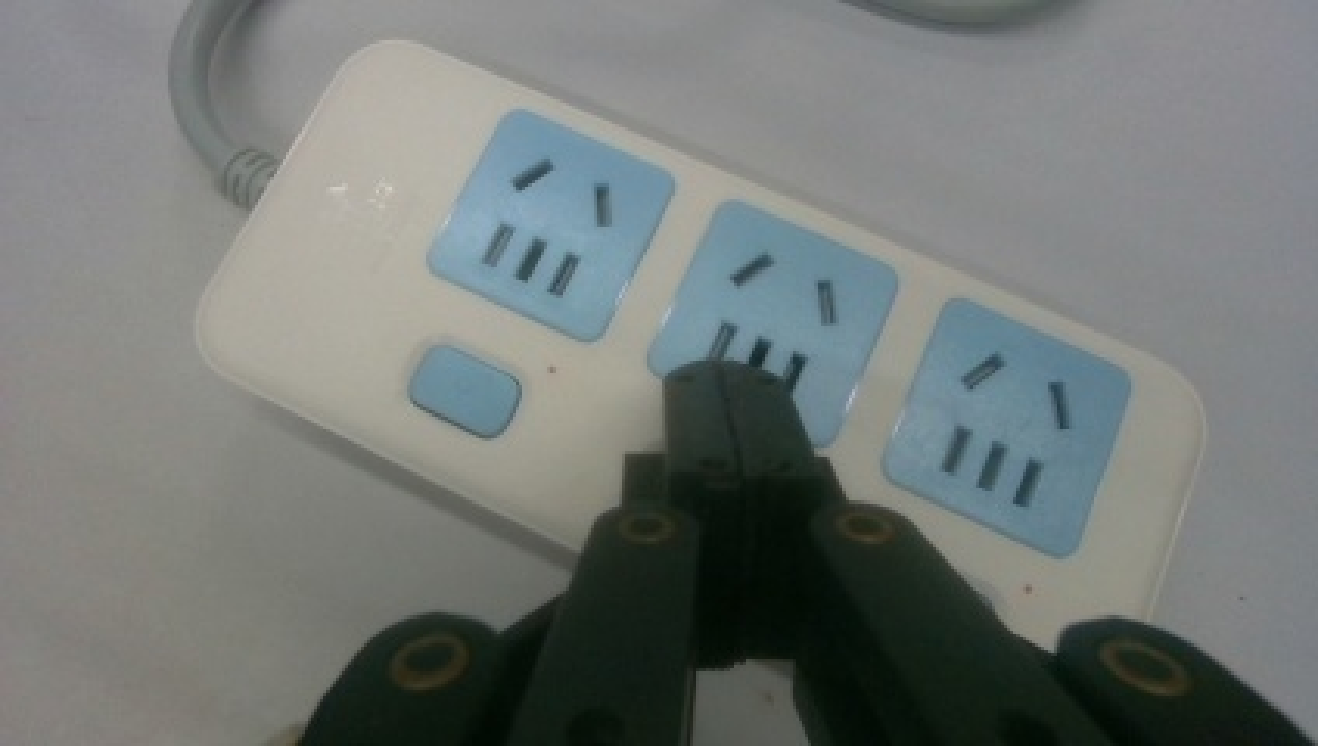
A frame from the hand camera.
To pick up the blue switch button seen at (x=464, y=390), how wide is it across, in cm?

About 1 cm.

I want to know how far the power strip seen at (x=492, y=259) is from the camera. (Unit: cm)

About 11 cm.

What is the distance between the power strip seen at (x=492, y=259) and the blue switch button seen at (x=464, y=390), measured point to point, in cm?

About 2 cm.

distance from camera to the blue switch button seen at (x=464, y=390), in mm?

About 111 mm.

